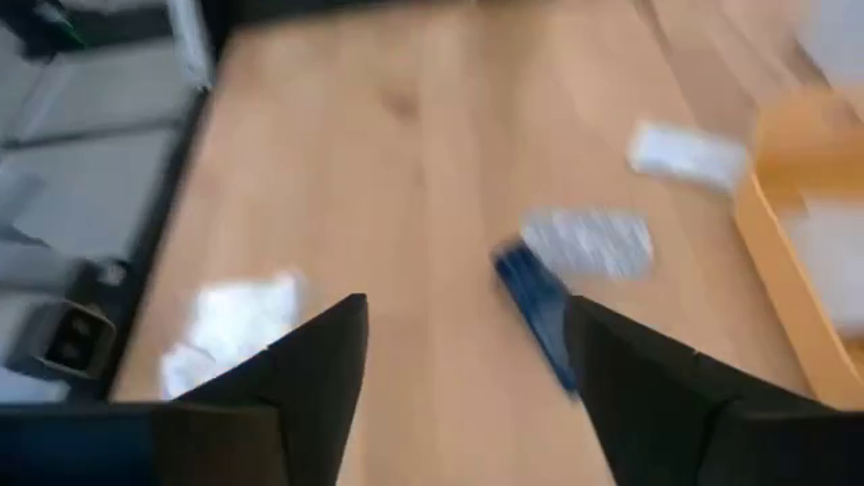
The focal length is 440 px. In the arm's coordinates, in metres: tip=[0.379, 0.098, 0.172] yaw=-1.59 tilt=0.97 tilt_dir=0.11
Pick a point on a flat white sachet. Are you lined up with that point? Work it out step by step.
Flat white sachet: at (685, 151)
Going straight down, the gripper lands at: (501, 443)
Offset right in the picture ~ 0.163 m
Offset up in the picture ~ 0.209 m
Picture right, in the arm's axes = (cos(yaw), sin(yaw)) = (cos(-1.59), sin(-1.59)) = (-0.019, -1.000)
Picture up, in the arm's axes = (-sin(yaw), cos(yaw)) = (1.000, -0.019)
Move = offset right * picture right + offset up * picture up = 0.163 * (-0.019, -1.000) + 0.209 * (1.000, -0.019) = (0.206, -0.167) m
Target = tip + move = (0.379, 0.098) + (0.206, -0.167) = (0.585, -0.069) m
Length of the move = sqrt(0.206**2 + (-0.167)**2) = 0.265 m
Lined up (within 0.02 m)? 0.265 >= 0.02, so no
